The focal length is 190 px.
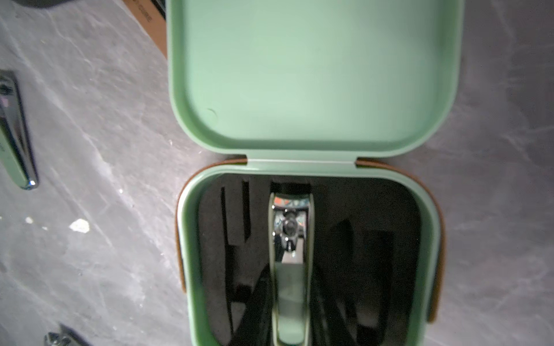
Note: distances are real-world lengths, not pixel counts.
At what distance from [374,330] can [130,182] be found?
0.14 m

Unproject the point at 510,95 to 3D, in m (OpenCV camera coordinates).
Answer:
(0.094, -0.028, 0.079)

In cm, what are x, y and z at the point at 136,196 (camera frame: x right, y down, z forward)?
(-8.0, 1.3, 10.7)

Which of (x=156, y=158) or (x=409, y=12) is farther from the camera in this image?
(x=156, y=158)

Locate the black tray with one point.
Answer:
[375, 209]

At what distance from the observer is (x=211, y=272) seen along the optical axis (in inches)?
3.75

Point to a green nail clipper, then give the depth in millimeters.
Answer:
(290,233), 77 millimeters

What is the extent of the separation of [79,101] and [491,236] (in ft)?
0.70

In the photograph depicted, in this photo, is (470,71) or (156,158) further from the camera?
(156,158)

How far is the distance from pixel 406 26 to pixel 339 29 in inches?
1.01

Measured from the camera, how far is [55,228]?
0.388 feet

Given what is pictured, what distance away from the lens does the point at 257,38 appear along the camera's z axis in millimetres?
76

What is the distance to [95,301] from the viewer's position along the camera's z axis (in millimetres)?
125

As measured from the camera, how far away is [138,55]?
92mm

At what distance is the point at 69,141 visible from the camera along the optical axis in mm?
106

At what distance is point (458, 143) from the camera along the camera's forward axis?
84mm

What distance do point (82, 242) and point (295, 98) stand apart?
149 millimetres

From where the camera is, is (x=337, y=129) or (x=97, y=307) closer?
(x=337, y=129)

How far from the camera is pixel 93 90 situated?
9.9 cm
